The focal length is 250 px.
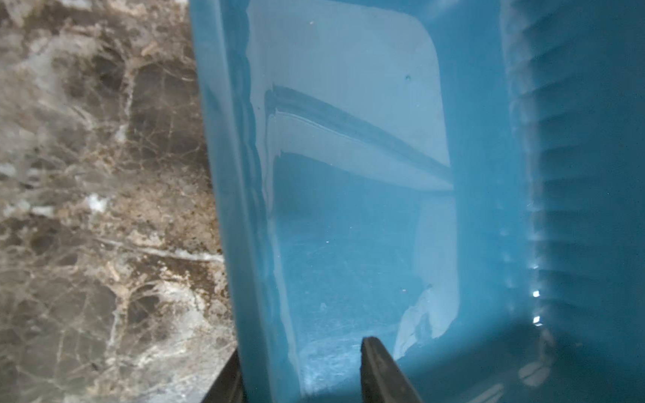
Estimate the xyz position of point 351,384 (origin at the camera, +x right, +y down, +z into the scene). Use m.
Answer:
(0.017, 0.105, 0.153)

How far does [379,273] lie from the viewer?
15.9cm

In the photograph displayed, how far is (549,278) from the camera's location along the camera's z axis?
19.7cm

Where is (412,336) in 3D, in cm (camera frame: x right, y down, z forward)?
(5.9, 8.3, 16.8)

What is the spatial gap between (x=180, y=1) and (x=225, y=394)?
0.164 metres

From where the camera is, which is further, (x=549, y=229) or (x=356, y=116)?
(x=549, y=229)

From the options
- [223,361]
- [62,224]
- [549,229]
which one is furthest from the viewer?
[549,229]

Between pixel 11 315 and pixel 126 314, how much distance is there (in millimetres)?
43

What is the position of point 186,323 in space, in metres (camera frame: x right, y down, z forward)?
(-0.070, 0.059, 0.125)

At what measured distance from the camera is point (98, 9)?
114 mm

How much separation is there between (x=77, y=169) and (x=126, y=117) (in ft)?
0.101

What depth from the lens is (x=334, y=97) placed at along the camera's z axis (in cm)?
14.7

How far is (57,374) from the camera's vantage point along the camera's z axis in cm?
10.6

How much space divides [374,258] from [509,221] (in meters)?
0.113

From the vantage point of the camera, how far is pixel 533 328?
0.202 meters

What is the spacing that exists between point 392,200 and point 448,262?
60mm

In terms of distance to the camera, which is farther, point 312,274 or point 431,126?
point 431,126

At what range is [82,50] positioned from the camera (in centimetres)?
11.2

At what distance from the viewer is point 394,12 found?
16.0 cm

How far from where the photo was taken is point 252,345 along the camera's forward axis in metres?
0.072

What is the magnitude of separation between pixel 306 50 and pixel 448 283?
16.7 centimetres

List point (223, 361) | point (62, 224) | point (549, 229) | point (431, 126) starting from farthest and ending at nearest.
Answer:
1. point (549, 229)
2. point (431, 126)
3. point (223, 361)
4. point (62, 224)

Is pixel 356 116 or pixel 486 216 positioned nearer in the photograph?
pixel 356 116
